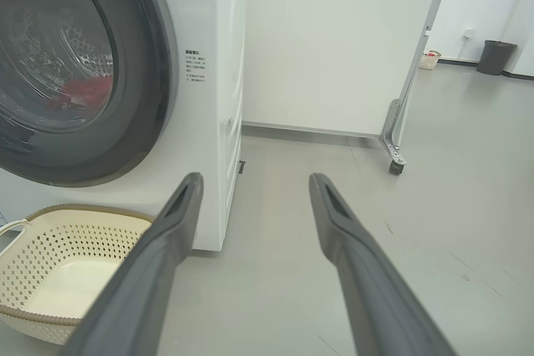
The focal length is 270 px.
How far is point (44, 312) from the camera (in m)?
0.50
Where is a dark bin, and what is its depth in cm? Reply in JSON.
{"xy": [495, 56], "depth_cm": 228.0}
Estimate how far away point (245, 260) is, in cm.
64.3
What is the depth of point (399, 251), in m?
0.70
